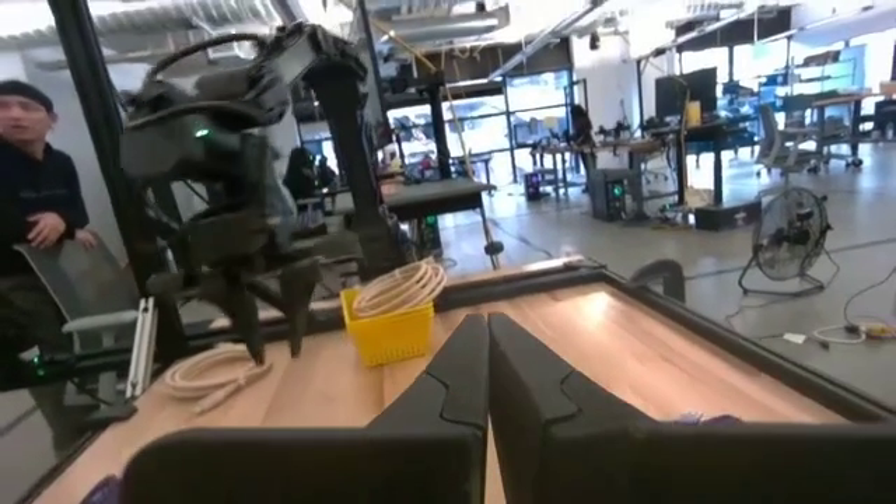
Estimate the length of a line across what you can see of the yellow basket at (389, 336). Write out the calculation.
Actual span ≈ 10.9 cm
Edge pixels: (347, 327), (431, 327)
Apparent span = 431 - 347 = 84 px
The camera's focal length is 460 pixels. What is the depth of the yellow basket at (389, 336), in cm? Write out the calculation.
Depth = focal length × actual span / apparent span = 460 × 10.9 / 84 = 59.7 cm
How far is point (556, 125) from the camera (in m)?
5.317
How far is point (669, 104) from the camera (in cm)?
444.8
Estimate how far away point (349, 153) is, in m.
0.675
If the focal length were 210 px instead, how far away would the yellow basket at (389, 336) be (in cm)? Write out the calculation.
Depth = focal length × actual span / apparent span = 210 × 10.9 / 84 = 27.2 cm
